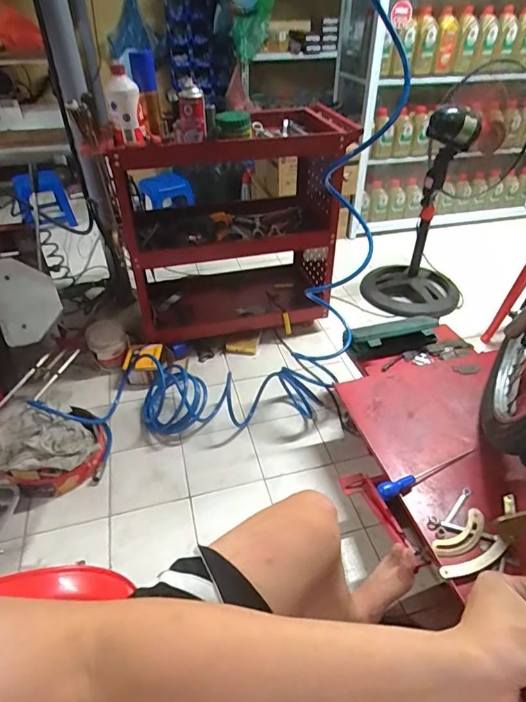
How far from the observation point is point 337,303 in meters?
1.731

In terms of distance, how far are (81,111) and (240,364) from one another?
873 mm

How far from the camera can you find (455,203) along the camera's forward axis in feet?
6.763

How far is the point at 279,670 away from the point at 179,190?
2.048 metres

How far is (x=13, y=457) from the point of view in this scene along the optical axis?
3.551 feet

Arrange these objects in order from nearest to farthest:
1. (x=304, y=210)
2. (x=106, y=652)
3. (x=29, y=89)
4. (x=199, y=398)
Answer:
(x=106, y=652) < (x=199, y=398) < (x=304, y=210) < (x=29, y=89)

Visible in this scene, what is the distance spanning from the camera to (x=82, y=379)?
1456mm

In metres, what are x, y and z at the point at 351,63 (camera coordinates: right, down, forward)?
(0.359, -1.167, 1.797)

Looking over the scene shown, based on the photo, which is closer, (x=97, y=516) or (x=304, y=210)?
(x=97, y=516)

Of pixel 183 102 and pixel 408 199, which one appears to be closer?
pixel 183 102

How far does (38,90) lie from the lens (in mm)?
2030

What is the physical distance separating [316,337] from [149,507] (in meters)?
0.815

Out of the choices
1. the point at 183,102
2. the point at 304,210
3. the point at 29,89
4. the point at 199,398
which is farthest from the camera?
the point at 29,89

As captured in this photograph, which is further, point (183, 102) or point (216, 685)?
point (183, 102)

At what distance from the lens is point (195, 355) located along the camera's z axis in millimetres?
1520

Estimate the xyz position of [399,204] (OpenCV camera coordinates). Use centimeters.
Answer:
(62.6, -67.0, 202.1)

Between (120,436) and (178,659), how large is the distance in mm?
1060

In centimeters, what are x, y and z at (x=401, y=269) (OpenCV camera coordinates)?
(57.1, -33.6, 181.7)

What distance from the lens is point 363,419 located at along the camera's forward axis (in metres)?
1.104

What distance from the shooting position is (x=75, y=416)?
1205 mm

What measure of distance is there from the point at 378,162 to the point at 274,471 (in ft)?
4.527

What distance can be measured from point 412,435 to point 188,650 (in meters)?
0.873

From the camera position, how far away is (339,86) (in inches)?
73.23
